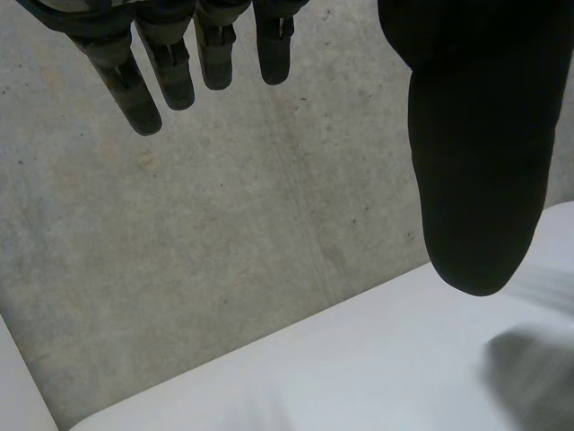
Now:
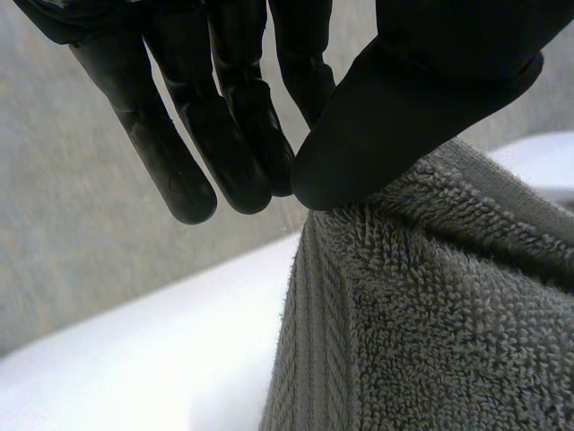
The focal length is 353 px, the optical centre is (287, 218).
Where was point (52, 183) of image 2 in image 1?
[118, 266]
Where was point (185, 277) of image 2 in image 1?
[233, 349]
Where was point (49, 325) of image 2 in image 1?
[110, 396]
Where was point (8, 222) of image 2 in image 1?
[80, 302]
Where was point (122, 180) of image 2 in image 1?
[179, 260]
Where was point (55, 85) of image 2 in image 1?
[124, 180]
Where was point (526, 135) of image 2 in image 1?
[561, 199]
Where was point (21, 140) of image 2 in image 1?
[93, 229]
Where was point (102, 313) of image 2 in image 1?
[158, 385]
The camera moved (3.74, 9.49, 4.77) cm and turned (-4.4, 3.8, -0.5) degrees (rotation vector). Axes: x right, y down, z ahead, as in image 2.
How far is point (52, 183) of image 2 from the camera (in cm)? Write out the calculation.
In image 1: (118, 266)
Lens distortion: small
With the camera's turn undone = (118, 266) rotated by (4.4, -3.8, 0.5) degrees = (89, 238)
Shift in y = 238 − 183 = 55 px
Pixels from centre = 238 − 218 = 20 px
Depth = (focal length × move down − pixels from centre × move ahead) ÷ shift = (353 × 9.49 − 20 × 4.77) ÷ 55 = (3349.97 − 95.4) ÷ 55 = 3254.57 ÷ 55 = 59.2 cm
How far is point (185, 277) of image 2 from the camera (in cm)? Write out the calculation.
In image 1: (233, 349)
Lens distortion: small
With the camera's turn undone = (233, 349) rotated by (4.4, -3.8, 0.5) degrees = (209, 320)
Shift in y = 320 − 277 = 43 px
Pixels from centre = 320 − 218 = 102 px
Depth = (focal length × move down − pixels from centre × move ahead) ÷ shift = (353 × 9.49 − 102 × 4.77) ÷ 43 = (3349.97 − 486.54) ÷ 43 = 2863.43 ÷ 43 = 66.6 cm
